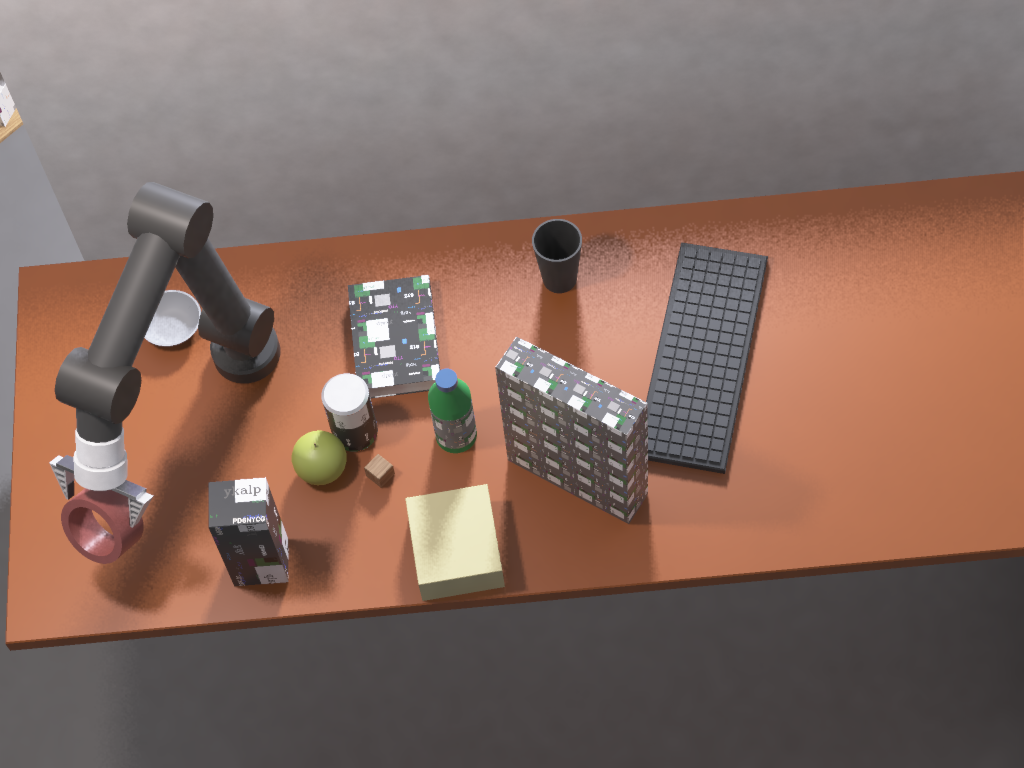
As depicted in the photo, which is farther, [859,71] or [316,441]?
[859,71]

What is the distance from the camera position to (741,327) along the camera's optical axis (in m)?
3.140

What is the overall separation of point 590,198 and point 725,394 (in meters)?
0.771

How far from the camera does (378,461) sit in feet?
10.035

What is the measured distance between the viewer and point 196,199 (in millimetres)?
2752

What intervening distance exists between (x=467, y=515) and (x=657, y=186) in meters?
0.979

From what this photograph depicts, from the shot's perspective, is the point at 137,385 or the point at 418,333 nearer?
the point at 137,385

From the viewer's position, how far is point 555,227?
3.149 metres

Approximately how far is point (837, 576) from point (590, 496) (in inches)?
43.17

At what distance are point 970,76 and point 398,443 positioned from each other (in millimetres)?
1162

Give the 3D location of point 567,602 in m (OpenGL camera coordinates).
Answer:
(0.102, -0.402, -3.986)

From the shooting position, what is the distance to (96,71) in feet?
10.961

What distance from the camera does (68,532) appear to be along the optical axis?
290.5 cm

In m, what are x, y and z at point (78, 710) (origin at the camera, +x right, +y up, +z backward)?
(-0.788, -0.593, -3.942)

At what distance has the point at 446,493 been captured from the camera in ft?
9.833

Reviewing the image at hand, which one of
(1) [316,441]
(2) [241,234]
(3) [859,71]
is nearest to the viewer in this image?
(1) [316,441]

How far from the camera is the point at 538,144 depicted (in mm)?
3606

